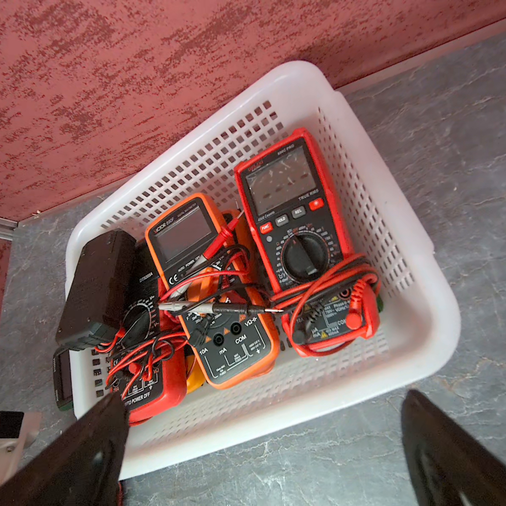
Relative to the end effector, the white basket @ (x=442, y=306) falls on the right.
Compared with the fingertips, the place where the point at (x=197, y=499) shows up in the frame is lower.
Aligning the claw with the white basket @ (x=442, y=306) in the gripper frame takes 11 centimetres to the right and 2 centimetres down.
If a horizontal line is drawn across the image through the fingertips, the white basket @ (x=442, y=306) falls above it.
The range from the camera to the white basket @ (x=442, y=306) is 17 centimetres.
